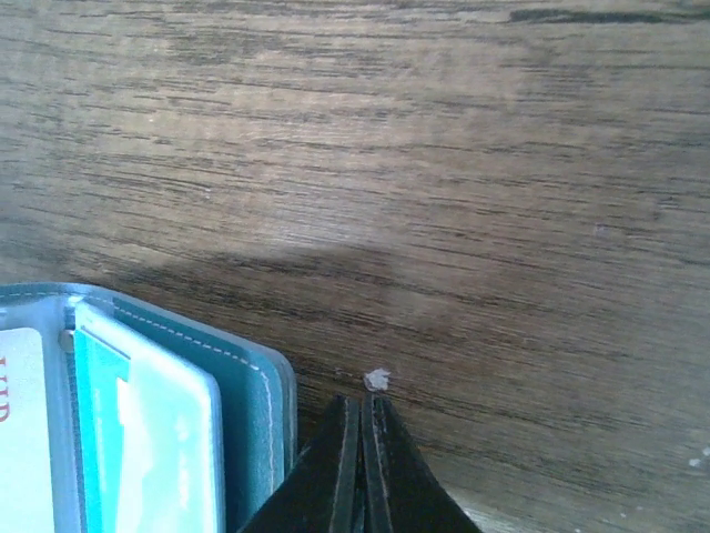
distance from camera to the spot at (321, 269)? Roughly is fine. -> I'd say 10 cm.
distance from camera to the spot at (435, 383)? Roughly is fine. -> I'd say 9 cm.
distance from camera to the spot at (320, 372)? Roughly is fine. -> I'd say 10 cm.
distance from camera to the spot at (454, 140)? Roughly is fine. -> I'd say 8 cm.
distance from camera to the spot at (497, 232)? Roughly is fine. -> I'd say 8 cm.
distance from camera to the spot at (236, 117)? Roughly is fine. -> I'd say 10 cm.
